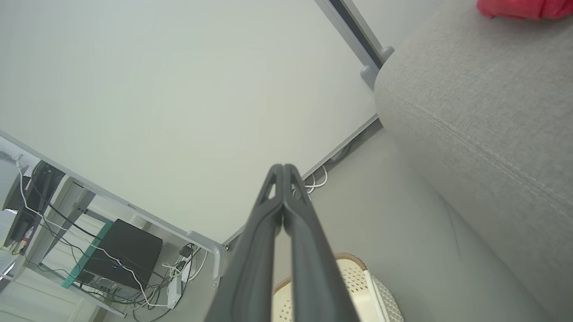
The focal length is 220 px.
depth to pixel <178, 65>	24.6 in
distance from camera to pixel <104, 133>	27.8 in
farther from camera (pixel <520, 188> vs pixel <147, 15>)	pixel <147, 15>
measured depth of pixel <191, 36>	23.3 in
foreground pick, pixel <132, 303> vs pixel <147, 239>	pixel <132, 303>
